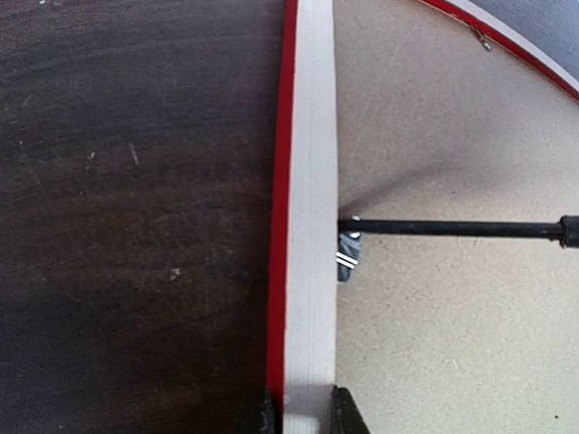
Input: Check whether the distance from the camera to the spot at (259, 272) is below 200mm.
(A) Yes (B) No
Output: A
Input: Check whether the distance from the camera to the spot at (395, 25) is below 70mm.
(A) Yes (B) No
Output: B
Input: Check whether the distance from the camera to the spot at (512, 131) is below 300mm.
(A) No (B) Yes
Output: B
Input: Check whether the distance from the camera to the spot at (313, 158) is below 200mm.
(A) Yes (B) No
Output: A
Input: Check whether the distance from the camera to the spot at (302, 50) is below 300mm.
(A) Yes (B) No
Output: A
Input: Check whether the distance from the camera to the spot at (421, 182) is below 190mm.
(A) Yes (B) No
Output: A
